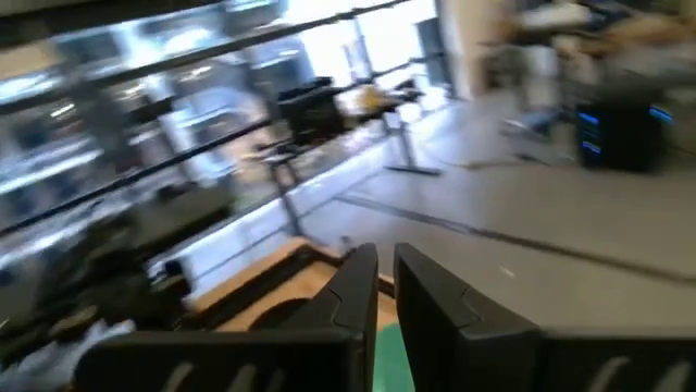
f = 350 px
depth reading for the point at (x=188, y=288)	0.6 m.
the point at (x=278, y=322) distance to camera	0.7 m.
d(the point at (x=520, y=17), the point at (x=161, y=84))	3.3 m.
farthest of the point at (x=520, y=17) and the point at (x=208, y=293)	The point at (x=520, y=17).
